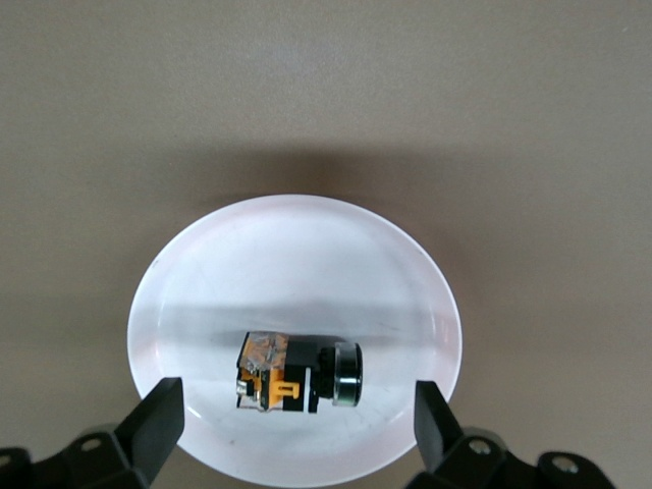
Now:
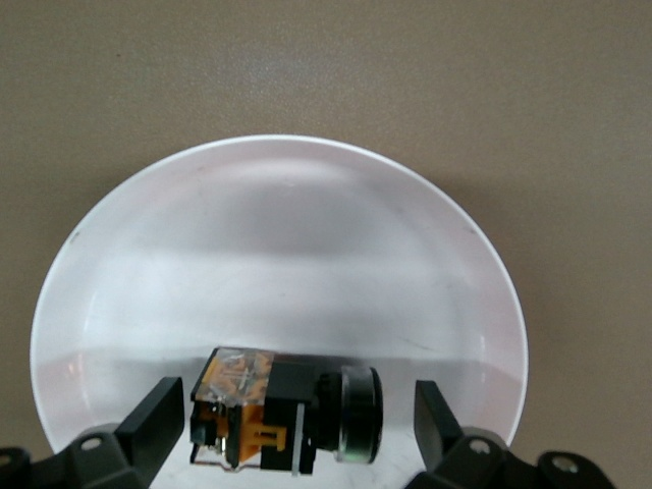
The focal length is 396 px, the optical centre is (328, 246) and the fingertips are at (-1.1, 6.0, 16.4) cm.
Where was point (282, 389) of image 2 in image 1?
[296, 358]
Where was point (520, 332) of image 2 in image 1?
[457, 323]
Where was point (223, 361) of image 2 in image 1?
[254, 341]
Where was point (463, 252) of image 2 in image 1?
[418, 265]
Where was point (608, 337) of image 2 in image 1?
[525, 318]
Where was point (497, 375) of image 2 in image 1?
[443, 349]
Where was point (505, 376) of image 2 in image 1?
[448, 350]
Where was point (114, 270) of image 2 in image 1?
[177, 281]
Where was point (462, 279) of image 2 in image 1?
[418, 283]
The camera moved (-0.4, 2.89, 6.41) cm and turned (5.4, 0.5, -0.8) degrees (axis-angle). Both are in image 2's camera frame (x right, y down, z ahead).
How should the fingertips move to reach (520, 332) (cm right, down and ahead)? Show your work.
In image 1: (457, 323)
Lens distortion: small
Without the rotation = (457, 323) rotated by (-5.4, -0.5, 0.8) degrees = (455, 364)
Parallax in x = 455 - 520 = -65 px
Pixels from centre = 455 - 328 = 127 px
Depth = (focal length × move right - pixels from centre × move ahead) / parallax = (396 × (-0.4) - 127 × 6.41) / (-65) = (-158.4 - 814.07) / (-65) = -972.47 / (-65) = 15.0 cm
Right of the camera = (x - centre x) × depth / focal length = (520 - 328) × 15.0 / 396 = 7.3 cm
Down from the camera = (y - centre y) × depth / focal length = (332 - 246) × 15.0 / 396 = 3.3 cm
Offset = (right, down, depth) - fingertips = (7.3, 3.3, 15.0) - (-1.1, 6.0, 16.4) = (8.4, -2.7, -1.4) cm
Between the fingers? no
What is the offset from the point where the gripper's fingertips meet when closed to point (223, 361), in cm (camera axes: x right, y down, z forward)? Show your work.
In image 1: (254, 341)
Lens distortion: small
Without the rotation = (254, 341) rotated by (-5.4, -0.5, 0.8) degrees = (247, 381)
Parallax in x = 247 - 223 = 24 px
Pixels from centre = 247 - 328 = -81 px
Depth = (focal length × move right - pixels from centre × move ahead) / parallax = (396 × (-0.4) - (-81) × 6.41) / 24 = (-158.4 - (-519.21)) / 24 = 360.81 / 24 = 15.0 cm
Right of the camera = (x - centre x) × depth / focal length = (223 - 328) × 15.0 / 396 = -4.0 cm
Down from the camera = (y - centre y) × depth / focal length = (361 - 246) × 15.0 / 396 = 4.4 cm
Offset = (right, down, depth) - fingertips = (-4.0, 4.4, 15.0) - (-1.1, 6.0, 16.4) = (-2.9, -1.6, -1.4) cm
Between the fingers? maybe
